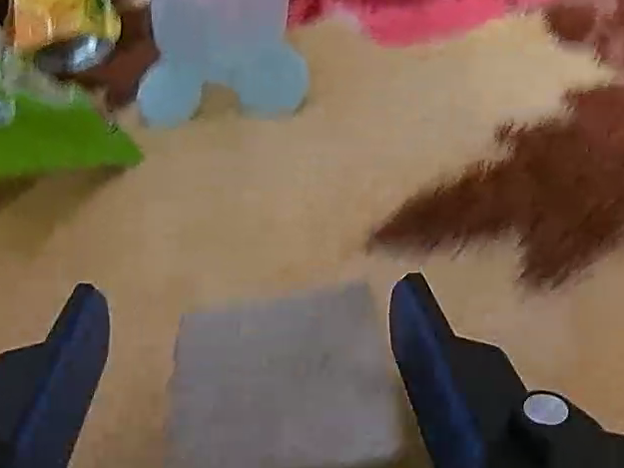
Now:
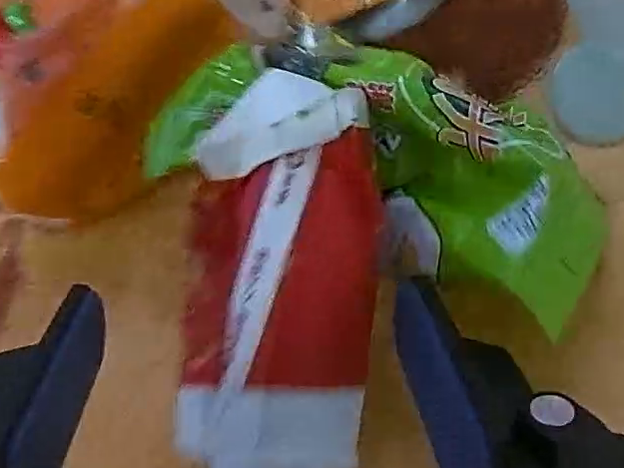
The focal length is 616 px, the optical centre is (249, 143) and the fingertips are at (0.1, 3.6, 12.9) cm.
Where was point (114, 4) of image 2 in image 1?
out of view
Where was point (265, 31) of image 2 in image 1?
out of view
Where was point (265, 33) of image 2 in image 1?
out of view
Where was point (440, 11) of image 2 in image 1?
[115, 53]
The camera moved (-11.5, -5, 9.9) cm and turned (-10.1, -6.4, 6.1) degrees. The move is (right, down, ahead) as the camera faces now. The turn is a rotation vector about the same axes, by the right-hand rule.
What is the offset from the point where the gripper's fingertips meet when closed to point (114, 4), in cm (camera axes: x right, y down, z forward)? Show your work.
Match in image 1: out of view, so can't triangulate
Depth ≈ 17.4 cm
Right of the camera ≈ -4.0 cm
Down from the camera ≈ -4.1 cm
Offset = (right, down, depth) - fingertips = (-4.0, -4.1, 17.4) - (0.1, 3.6, 12.9) = (-4.1, -7.7, 4.5) cm
Is that point where the fingertips would close? no
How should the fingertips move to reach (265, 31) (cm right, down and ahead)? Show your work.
Match in image 1: out of view, so can't triangulate
Depth ≈ 19.3 cm
Right of the camera = (x - centre x) · depth / focal length = (265 - 249) · 19.3 / 616 = 0.5 cm
Down from the camera = (y - centre y) · depth / focal length = (31 - 143) · 19.3 / 616 = -3.5 cm
Offset = (right, down, depth) - fingertips = (0.5, -3.5, 19.3) - (0.1, 3.6, 12.9) = (0.4, -7.1, 6.4) cm
Is that point where the fingertips would close? no
